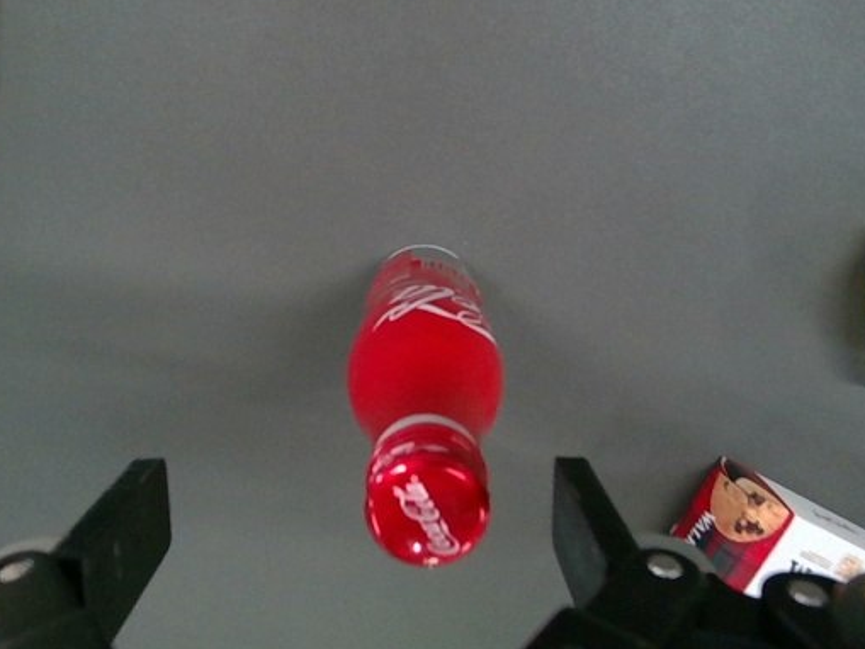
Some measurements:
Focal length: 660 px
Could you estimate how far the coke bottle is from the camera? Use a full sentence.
Measured from the camera, the coke bottle is 18.7 cm away.
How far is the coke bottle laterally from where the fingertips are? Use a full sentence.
Seen from the wrist camera, the coke bottle is offset from the fingertips by 1.9 cm right.
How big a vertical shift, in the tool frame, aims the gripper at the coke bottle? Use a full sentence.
Relative to where the jaws point in the wrist view, the coke bottle is 1.0 cm up.
